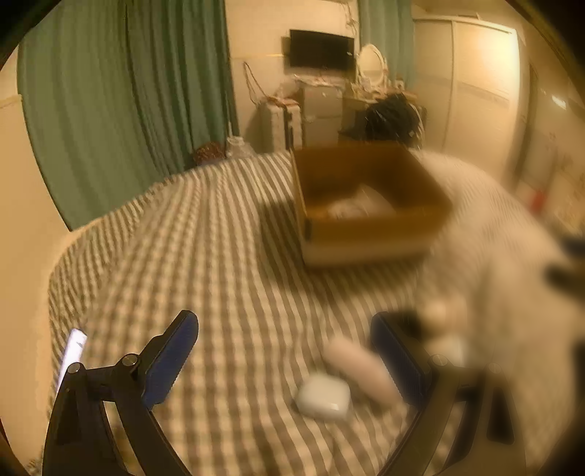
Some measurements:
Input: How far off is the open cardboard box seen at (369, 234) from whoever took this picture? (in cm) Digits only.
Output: 25.3
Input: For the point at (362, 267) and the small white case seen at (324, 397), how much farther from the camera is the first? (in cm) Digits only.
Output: 14.9
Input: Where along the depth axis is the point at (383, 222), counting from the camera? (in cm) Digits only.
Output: 23.9
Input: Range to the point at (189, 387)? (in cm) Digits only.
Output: 13.8
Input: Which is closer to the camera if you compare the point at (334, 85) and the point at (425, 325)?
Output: point at (425, 325)
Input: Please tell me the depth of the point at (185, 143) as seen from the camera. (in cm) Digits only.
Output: 187.9
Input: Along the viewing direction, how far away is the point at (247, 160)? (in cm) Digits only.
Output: 50.3
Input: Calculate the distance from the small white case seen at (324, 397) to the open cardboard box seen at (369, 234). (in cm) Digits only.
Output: 18.5
